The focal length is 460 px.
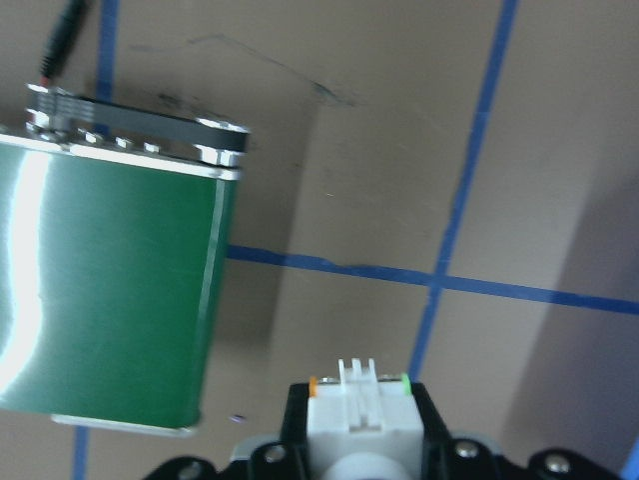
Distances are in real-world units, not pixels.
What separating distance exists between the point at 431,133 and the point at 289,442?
0.238 m

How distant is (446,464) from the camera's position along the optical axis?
0.364 feet

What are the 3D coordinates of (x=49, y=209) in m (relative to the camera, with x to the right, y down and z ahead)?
(-0.139, -0.015, 0.234)

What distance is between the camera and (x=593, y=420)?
1.241ft

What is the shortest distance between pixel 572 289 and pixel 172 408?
0.291 metres

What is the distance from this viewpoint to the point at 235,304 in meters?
0.329

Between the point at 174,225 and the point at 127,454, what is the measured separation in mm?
219

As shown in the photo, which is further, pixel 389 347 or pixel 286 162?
pixel 389 347

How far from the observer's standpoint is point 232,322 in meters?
0.332

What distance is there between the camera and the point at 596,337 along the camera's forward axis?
358mm

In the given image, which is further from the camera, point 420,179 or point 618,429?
point 618,429

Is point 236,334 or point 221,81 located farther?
point 236,334

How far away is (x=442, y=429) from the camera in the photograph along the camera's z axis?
0.125 metres

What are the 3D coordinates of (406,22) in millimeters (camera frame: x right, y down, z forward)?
(52, -135, 288)

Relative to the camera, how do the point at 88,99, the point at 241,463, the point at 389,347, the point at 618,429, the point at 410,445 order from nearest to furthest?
1. the point at 241,463
2. the point at 410,445
3. the point at 88,99
4. the point at 389,347
5. the point at 618,429

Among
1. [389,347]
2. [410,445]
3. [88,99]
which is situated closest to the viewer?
[410,445]

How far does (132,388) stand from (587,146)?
330 millimetres

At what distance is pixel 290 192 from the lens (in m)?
0.310

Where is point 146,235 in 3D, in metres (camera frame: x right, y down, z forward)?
(-0.093, -0.002, 0.241)

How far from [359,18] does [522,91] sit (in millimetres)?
117

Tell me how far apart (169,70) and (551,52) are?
0.802 feet

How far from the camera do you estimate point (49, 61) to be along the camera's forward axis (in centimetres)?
27.8

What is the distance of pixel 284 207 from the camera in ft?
1.026
